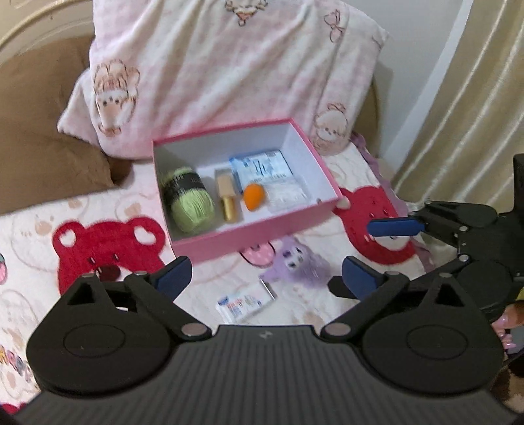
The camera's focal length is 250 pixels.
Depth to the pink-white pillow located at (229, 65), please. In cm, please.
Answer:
40.4 cm
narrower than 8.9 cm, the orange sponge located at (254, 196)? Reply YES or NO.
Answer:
YES
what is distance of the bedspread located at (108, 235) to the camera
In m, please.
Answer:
0.387 m
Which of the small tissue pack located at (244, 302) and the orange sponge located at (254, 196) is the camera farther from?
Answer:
the orange sponge
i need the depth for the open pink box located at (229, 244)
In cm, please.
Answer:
38.1 cm
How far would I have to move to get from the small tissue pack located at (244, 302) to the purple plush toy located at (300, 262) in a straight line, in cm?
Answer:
11.5 cm
